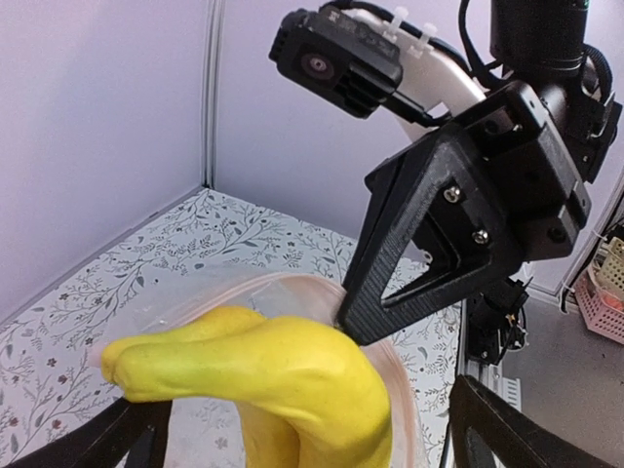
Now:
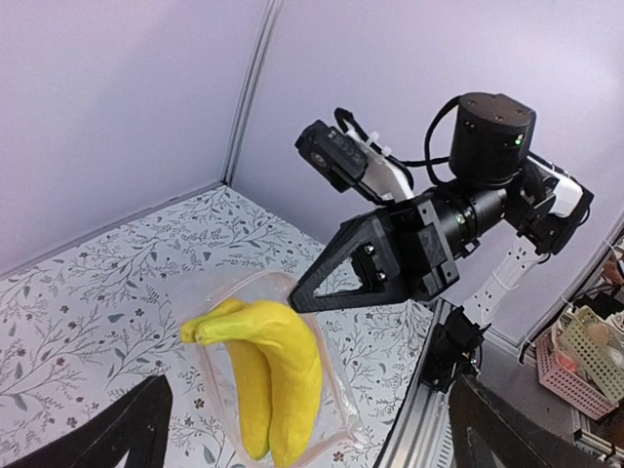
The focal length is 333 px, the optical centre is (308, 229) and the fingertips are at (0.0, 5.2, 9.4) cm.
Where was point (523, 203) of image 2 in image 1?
[587, 102]
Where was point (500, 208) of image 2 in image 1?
[566, 110]
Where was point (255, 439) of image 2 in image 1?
out of view
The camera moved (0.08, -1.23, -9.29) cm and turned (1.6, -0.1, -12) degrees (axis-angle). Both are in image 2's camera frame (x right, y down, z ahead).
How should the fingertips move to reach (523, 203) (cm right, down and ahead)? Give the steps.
In image 1: (587, 102)
Lens distortion: too large to triangulate
Estimated depth: about 25.5 cm
Right of the camera: about 19.2 cm
Down from the camera: about -2.3 cm
From the fingertips = (right, down, depth) - fingertips = (19.2, -2.3, 25.5) - (0.0, 5.2, 9.4) = (19.2, -7.5, 16.1) cm
Is that point where the fingertips would close? no
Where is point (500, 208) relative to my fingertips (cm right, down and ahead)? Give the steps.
In image 1: (566, 110)
Lens distortion: too large to triangulate
Estimated depth: about 25.4 cm
Right of the camera: about 16.5 cm
Down from the camera: about -1.8 cm
From the fingertips = (right, down, depth) - fingertips = (16.5, -1.8, 25.4) - (0.0, 5.2, 9.4) = (16.5, -7.0, 16.0) cm
Is that point where the fingertips would close? no
